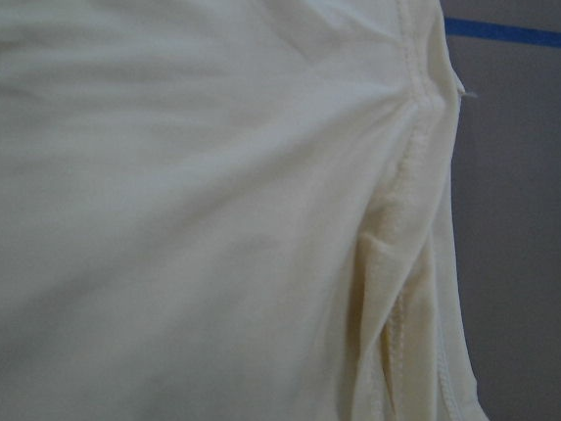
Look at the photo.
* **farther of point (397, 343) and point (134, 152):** Point (397, 343)
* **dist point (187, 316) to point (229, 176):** 51 millimetres
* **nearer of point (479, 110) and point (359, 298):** Point (359, 298)
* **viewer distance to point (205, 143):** 164 millimetres
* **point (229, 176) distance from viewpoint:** 164 millimetres
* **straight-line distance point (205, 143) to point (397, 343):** 108 millimetres
